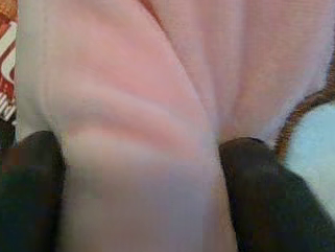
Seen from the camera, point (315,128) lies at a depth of 107 mm.
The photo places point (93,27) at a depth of 94 mm.
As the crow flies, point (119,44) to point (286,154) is 46 mm.
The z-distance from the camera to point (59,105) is 93 mm.
